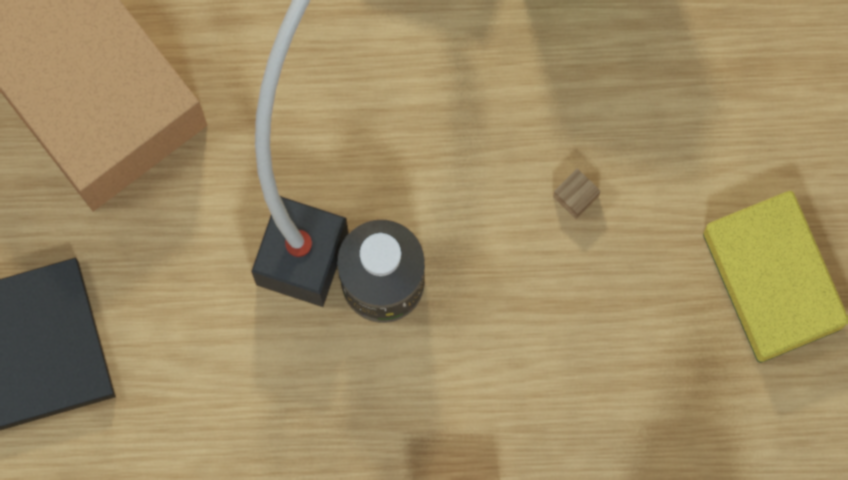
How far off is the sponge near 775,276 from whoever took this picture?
2.39 m.
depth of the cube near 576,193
2.42 m.
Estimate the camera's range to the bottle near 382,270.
2.30 m.
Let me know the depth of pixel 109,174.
2.37 m.
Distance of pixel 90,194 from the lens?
2.38 m.
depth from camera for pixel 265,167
2.28 m.
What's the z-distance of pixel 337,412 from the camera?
2.42 m.
